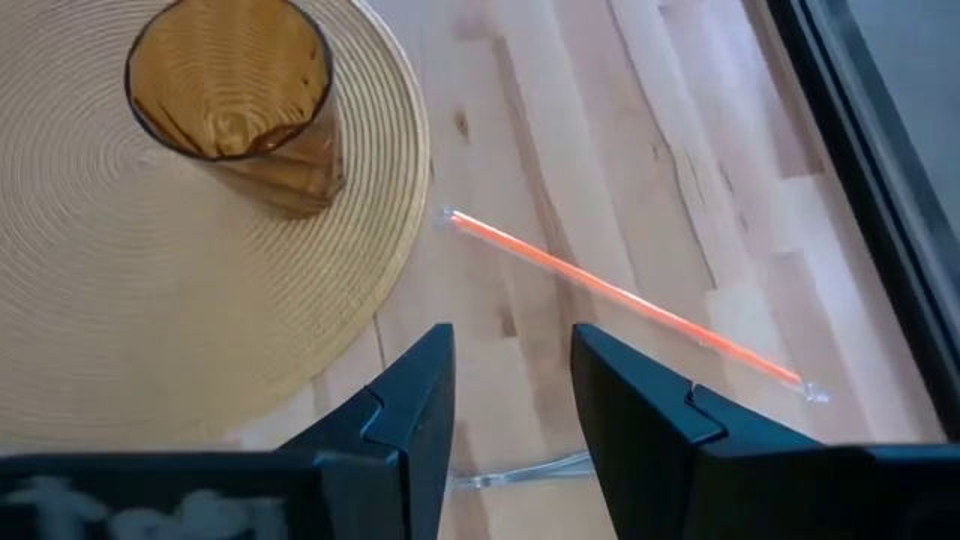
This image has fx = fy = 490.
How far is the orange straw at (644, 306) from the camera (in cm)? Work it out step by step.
Real size: about 26.3 cm
Opposite edges: (448, 214), (801, 381)
Size in pixels = sqrt((801 - 448)^2 + (381 - 214)^2) = 391 px
Depth = focal length * real size / size in pixels = 490 * 26.3 / 391 = 33.0 cm
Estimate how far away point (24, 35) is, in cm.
32.8
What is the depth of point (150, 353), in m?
0.287
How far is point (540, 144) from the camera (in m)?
0.349
